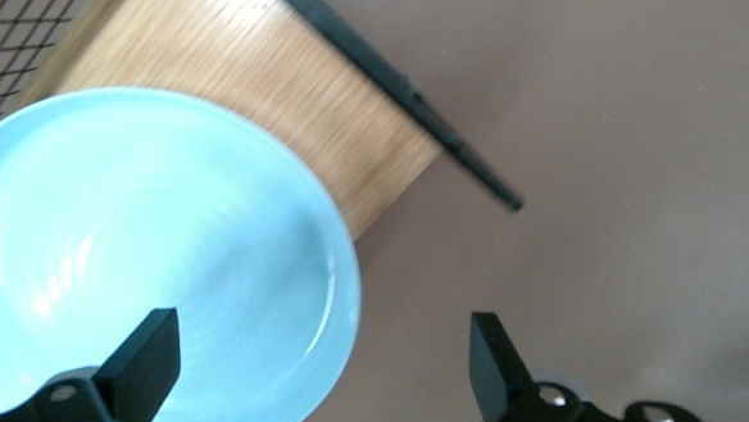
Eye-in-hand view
the plate @ column 107, row 205 side relative to gripper (left/right) - Left
wrist cam up-down from the gripper's centerline to the plate @ column 107, row 205 - Up 0.027 meters
the plate @ column 107, row 205 depth value - 0.214 meters
